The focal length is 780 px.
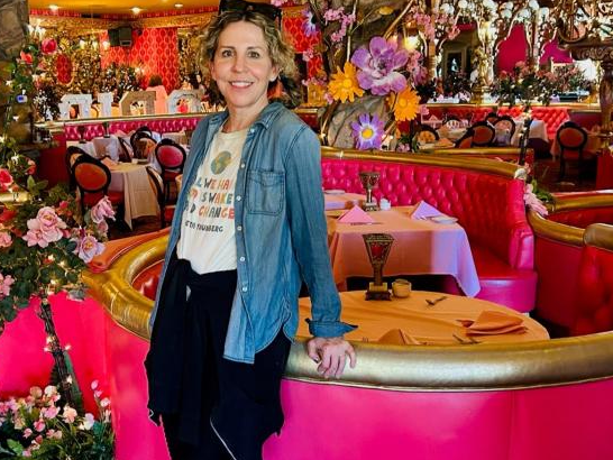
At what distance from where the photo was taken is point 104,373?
2.75 metres

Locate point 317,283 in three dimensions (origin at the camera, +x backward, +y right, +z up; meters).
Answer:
(-1.72, 0.02, -0.12)

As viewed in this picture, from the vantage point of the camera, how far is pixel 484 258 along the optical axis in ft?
16.4

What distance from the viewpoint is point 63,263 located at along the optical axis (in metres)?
2.51

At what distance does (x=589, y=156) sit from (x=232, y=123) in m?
10.7

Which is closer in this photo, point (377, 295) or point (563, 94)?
point (377, 295)

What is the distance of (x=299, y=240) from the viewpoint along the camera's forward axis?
1.72 meters

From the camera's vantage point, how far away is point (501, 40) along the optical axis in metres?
18.2

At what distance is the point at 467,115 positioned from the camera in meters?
15.2

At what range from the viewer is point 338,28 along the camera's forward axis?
4.79 m

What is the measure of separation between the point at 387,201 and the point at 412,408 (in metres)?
3.22

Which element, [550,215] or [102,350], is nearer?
[102,350]

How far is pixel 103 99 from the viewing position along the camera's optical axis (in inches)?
553

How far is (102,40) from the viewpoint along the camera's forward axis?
71.9 feet

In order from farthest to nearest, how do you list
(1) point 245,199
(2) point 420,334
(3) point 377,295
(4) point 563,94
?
(4) point 563,94 → (3) point 377,295 → (2) point 420,334 → (1) point 245,199

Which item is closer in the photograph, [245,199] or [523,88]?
[245,199]

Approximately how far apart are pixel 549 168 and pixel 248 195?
1163cm

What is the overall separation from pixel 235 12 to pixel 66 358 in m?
1.53

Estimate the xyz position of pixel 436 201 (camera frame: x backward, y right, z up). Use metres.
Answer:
(-5.53, 0.90, 0.20)

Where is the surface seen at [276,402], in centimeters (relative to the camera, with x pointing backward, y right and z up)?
(-182, -7, -40)

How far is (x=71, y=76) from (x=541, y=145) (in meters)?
14.0

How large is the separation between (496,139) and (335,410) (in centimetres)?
1087

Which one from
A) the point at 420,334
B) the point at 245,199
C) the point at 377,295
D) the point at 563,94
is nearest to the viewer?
the point at 245,199
